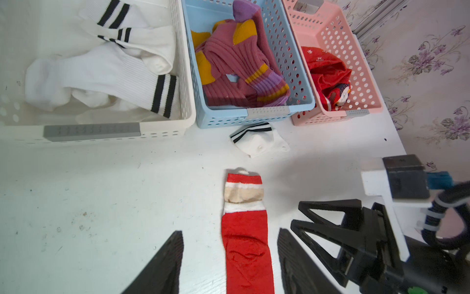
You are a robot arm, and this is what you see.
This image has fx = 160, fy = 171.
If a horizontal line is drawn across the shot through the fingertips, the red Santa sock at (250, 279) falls below it.
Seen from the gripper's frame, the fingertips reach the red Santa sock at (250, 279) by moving 0.029 m right, 0.202 m down and 0.078 m forward.
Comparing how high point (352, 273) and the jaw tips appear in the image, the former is lower.
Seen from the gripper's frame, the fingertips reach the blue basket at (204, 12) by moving 0.061 m left, 0.169 m up and 0.394 m forward.
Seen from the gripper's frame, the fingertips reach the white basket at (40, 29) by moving 0.289 m left, 0.122 m up and 0.233 m forward.
